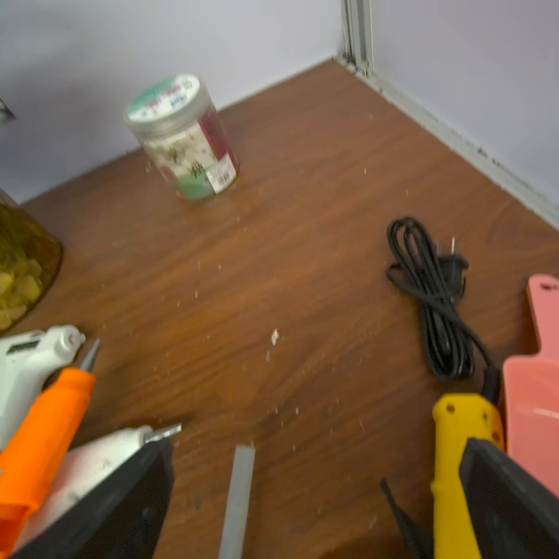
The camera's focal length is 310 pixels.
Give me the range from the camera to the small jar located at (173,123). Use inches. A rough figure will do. ~12 in
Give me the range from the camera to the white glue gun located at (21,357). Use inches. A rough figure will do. ~10 in
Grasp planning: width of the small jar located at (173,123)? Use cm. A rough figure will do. ~8 cm
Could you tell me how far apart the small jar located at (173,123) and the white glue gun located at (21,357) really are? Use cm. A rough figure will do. ~23 cm
